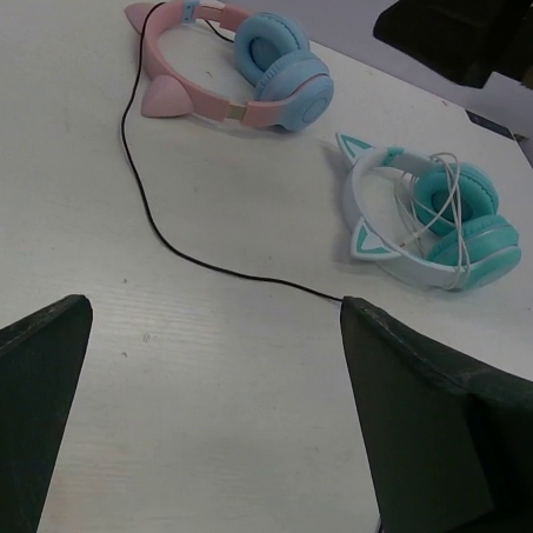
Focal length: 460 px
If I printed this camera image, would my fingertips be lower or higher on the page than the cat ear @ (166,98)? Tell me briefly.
In the camera image, the fingertips appear lower than the cat ear @ (166,98).

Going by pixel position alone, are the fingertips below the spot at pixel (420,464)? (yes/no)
No.

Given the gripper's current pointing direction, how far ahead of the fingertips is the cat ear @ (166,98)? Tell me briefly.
0.310 metres forward.

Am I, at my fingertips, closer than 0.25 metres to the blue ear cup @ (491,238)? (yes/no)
no

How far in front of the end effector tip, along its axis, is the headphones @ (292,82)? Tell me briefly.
That'd be 0.343 metres.

